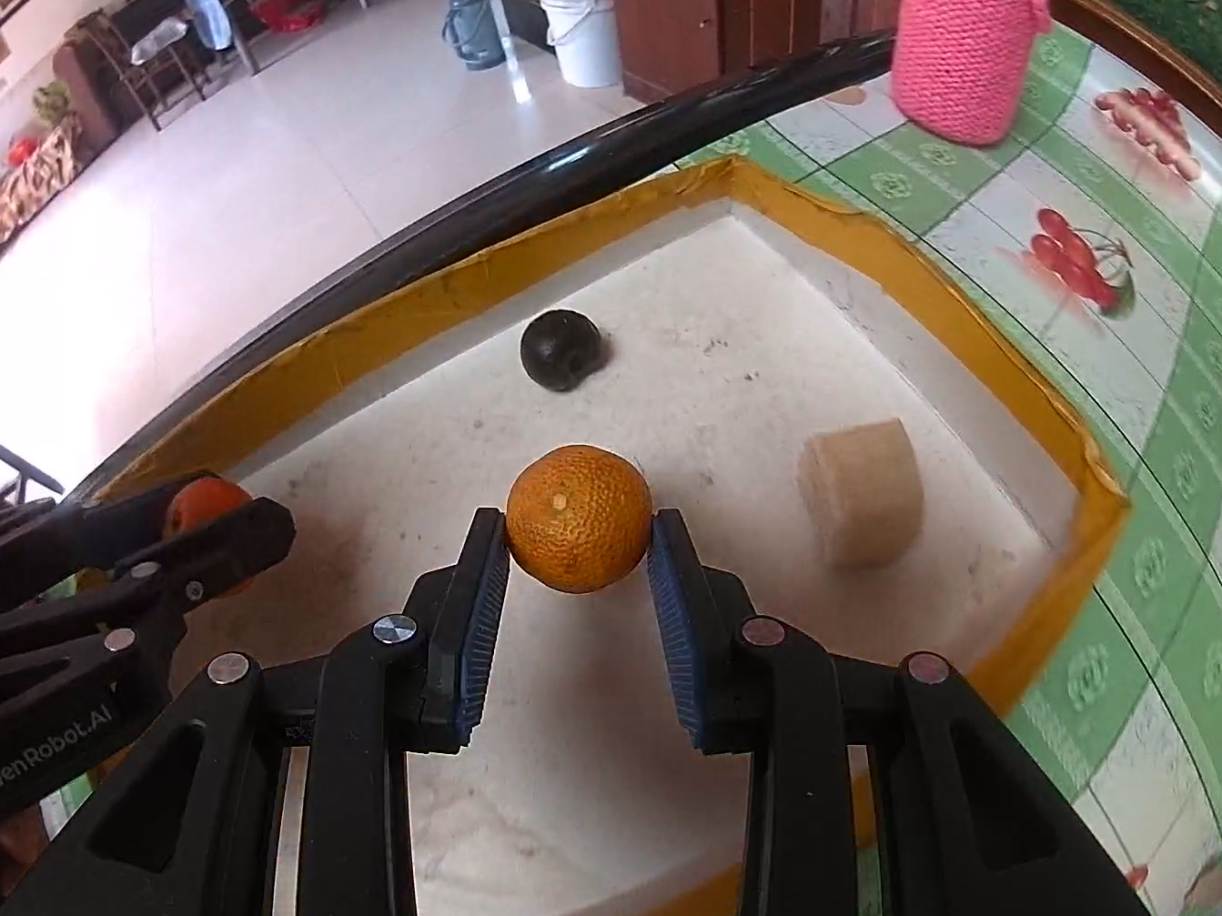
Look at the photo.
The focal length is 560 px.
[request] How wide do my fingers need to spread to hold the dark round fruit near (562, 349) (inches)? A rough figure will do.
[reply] My estimate is 1 inch.
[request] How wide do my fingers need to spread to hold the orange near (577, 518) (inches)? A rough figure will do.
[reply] My estimate is 1 inch.
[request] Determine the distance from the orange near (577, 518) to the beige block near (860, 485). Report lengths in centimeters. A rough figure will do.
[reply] Somewhere around 7 centimeters.
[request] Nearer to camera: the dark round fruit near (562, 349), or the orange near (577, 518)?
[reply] Closer: the orange
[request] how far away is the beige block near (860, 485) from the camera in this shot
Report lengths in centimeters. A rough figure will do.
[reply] It's 12 centimeters away.
